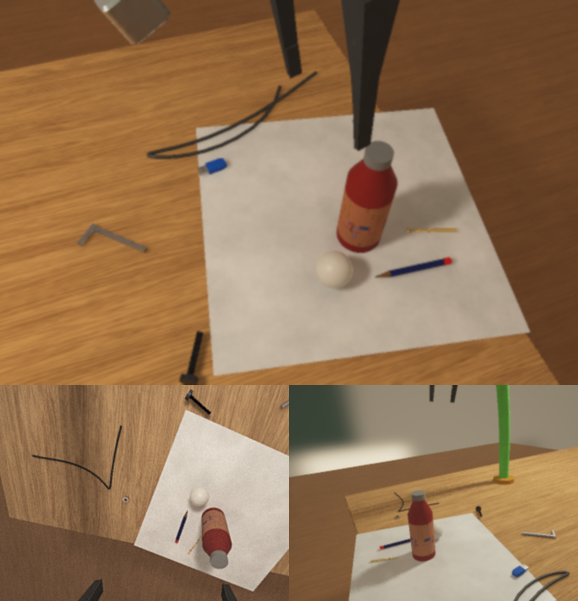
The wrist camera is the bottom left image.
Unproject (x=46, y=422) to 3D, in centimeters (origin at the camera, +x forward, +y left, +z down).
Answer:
(47.3, 20.3, -15.0)

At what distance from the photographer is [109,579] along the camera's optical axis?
1719 millimetres

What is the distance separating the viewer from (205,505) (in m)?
0.447

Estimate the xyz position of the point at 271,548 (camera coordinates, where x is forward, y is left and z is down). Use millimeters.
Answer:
(442, -316, 139)

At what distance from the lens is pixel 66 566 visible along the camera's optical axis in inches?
69.86

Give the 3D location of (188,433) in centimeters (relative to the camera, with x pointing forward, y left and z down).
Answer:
(40.1, -9.2, -12.3)

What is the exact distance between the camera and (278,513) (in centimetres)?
40.7

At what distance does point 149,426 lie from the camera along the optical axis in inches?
16.45

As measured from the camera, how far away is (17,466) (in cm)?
53.5

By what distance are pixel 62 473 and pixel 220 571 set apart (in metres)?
0.474

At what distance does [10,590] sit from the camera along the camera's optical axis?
2.066m

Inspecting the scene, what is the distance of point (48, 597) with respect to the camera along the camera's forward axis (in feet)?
6.520

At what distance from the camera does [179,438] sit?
410 mm
